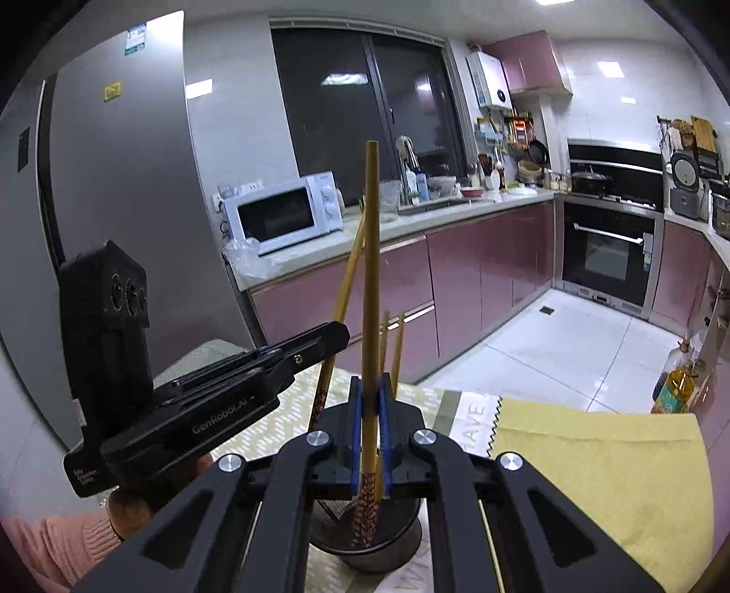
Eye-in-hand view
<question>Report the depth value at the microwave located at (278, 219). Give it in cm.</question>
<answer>Approximately 98.8cm.</answer>
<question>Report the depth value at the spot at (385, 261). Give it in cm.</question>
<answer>Approximately 104.0cm.</answer>
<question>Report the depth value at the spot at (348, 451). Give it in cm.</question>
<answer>Approximately 7.9cm.</answer>
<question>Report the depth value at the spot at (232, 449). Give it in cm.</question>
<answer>Approximately 32.2cm.</answer>
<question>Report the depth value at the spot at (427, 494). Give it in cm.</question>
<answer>Approximately 6.7cm.</answer>
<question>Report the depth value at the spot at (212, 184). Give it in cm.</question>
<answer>Approximately 106.9cm.</answer>
